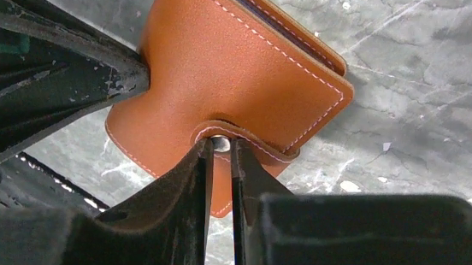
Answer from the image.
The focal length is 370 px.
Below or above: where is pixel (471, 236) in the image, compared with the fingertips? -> Below.
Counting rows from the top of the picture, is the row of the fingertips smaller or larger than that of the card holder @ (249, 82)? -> Larger.
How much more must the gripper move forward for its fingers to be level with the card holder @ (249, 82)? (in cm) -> 0.8cm.
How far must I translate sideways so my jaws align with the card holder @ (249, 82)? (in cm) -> 1.0cm to the right.
